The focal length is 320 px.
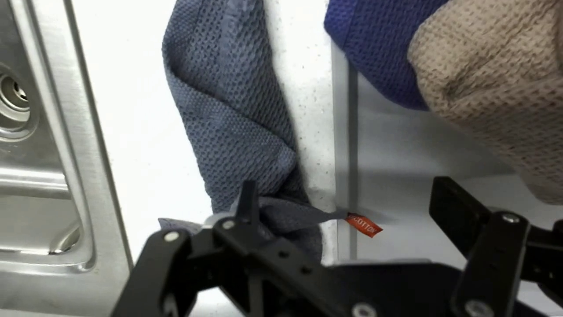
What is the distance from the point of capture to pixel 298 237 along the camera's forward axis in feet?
0.96

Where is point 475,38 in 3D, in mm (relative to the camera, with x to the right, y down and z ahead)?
(104, -63, 175)

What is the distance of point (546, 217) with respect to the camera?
293 millimetres

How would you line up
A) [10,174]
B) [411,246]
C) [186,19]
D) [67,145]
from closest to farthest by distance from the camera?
[186,19] < [67,145] < [411,246] < [10,174]

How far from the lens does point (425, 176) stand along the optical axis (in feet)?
0.92

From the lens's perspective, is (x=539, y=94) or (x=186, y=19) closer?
(x=539, y=94)

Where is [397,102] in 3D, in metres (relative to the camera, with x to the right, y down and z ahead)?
(0.086, -0.040, 0.245)

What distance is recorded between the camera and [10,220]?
0.41m

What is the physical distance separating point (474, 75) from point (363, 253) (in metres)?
0.21

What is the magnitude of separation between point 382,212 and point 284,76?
156 mm

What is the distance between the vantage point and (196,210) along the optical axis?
0.32 metres

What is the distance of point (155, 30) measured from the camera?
0.790 ft

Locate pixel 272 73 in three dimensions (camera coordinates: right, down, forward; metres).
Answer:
(-0.009, -0.060, 0.238)

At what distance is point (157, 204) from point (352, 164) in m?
0.19

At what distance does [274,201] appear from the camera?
0.24 m

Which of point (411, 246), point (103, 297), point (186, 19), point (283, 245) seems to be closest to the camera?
point (283, 245)

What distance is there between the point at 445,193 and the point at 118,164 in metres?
0.27

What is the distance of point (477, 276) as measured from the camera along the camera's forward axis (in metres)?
0.08

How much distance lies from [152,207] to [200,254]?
9.39 inches

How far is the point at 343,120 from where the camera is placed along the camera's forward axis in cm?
24.6

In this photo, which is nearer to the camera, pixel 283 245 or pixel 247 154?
pixel 283 245

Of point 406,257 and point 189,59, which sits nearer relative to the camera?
point 189,59

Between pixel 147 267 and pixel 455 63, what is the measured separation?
18.0 cm
